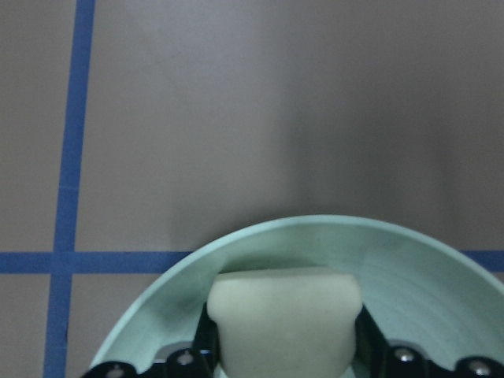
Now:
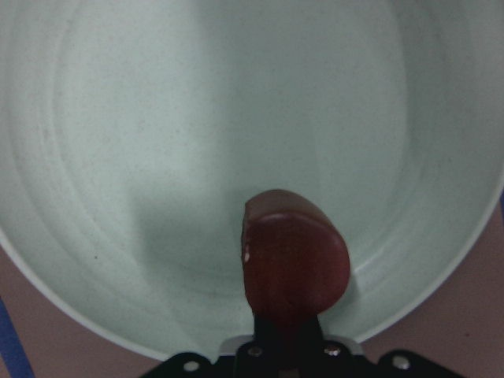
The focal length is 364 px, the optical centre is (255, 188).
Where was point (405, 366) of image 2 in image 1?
on the gripper
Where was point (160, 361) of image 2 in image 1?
on the gripper
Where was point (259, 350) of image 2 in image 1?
on the gripper
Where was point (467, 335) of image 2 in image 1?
out of view
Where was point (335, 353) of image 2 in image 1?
on the gripper
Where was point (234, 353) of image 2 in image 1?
on the gripper
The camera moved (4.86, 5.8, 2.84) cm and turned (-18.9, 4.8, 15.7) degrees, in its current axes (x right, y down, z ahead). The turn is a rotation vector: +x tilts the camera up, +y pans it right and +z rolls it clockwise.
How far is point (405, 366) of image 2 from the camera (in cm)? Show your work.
Same point in image 1: it moves with the camera, so can't triangulate
Depth by eye: about 10.3 cm
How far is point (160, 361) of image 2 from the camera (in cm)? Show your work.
Same point in image 1: it moves with the camera, so can't triangulate
Depth by eye: about 17.0 cm
